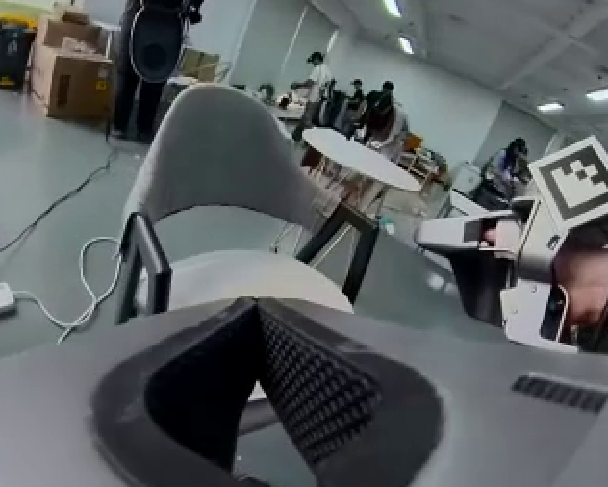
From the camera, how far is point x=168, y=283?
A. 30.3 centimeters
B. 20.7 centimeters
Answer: A.
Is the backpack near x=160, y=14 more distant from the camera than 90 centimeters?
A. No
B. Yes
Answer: B.
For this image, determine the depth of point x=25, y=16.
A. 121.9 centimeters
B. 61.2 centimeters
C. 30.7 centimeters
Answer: A.
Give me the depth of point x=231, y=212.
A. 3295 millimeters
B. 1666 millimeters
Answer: B.
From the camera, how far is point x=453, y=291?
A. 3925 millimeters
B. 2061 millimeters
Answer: B.
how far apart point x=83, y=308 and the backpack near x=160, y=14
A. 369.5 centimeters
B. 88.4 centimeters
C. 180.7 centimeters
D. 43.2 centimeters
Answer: C.
